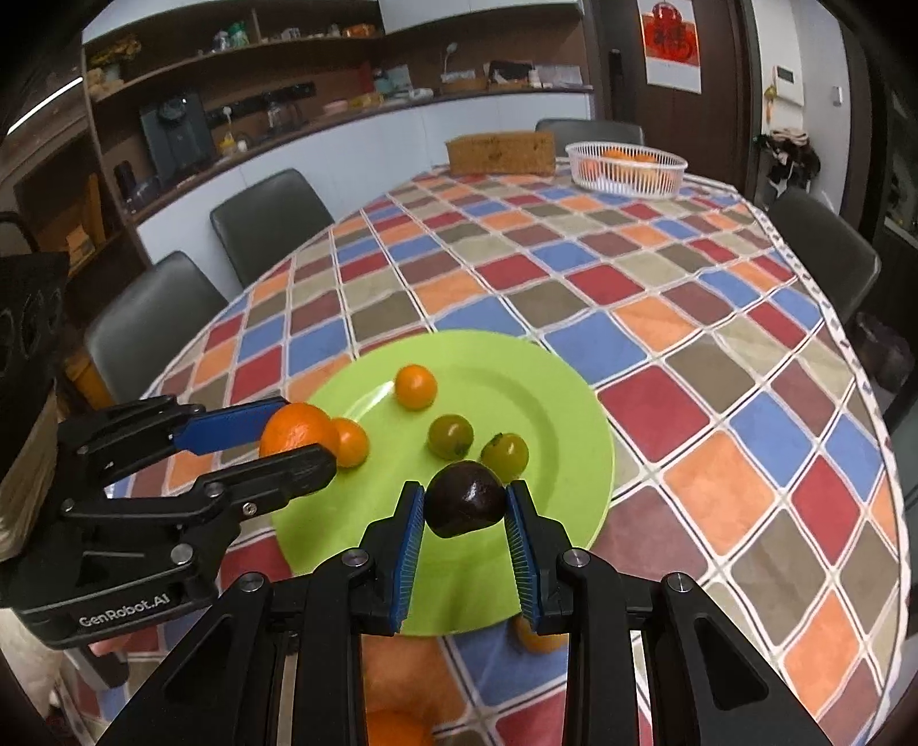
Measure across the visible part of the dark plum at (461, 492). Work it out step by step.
Real span ≈ 2.5 cm
Endpoints: (453, 463), (473, 531)
Span in the image = √((473 - 453)² + (531 - 463)²) = 71 px
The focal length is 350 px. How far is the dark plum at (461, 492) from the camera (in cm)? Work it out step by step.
Distance from the camera = focal length · real span / span in the image = 350 · 2.5 / 71 = 12.3 cm
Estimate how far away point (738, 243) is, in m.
0.395
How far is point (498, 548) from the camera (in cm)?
17.5
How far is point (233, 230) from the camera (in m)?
0.779
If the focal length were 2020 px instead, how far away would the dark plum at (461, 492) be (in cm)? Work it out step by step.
Distance from the camera = focal length · real span / span in the image = 2020 · 2.5 / 71 = 71.1 cm
